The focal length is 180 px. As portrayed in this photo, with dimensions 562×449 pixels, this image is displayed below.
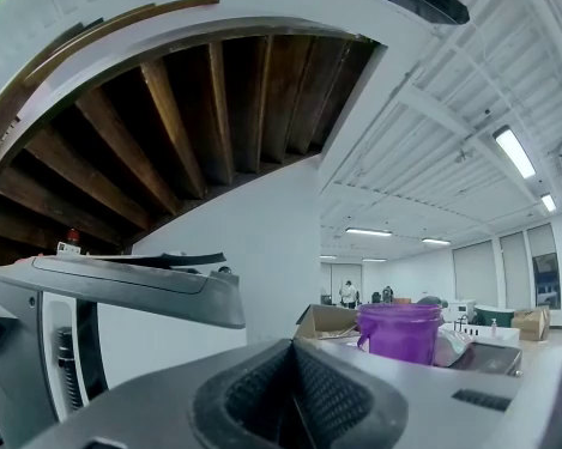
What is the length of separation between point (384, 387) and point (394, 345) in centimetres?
27.1

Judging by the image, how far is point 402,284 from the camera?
14.863 ft

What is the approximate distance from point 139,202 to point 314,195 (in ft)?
5.18

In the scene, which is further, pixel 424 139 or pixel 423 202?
pixel 423 202

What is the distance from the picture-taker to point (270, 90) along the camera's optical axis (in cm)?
106.1

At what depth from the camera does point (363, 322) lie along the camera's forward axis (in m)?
0.27

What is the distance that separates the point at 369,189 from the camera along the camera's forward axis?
2.67 m

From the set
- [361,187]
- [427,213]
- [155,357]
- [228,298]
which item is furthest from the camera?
[427,213]

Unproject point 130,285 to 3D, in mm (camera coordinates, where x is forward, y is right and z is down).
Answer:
(234, -245, 90)

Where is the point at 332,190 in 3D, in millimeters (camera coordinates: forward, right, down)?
(2800, 804, -539)

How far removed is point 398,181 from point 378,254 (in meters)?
2.91

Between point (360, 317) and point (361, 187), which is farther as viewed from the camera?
point (361, 187)

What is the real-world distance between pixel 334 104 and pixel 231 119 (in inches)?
35.27

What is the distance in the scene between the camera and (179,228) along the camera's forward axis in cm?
145.4

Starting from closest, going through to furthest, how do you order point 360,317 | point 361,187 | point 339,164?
1. point 360,317
2. point 339,164
3. point 361,187

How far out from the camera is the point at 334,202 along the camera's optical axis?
10.344 feet

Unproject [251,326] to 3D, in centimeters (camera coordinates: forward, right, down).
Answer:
(139.3, -26.6, 86.9)

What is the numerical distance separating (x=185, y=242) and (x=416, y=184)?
3.15 meters

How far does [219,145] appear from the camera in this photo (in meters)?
1.15

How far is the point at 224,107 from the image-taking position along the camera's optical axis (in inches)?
38.24

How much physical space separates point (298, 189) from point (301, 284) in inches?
36.85

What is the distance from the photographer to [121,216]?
106.7cm

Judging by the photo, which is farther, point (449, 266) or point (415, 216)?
point (449, 266)
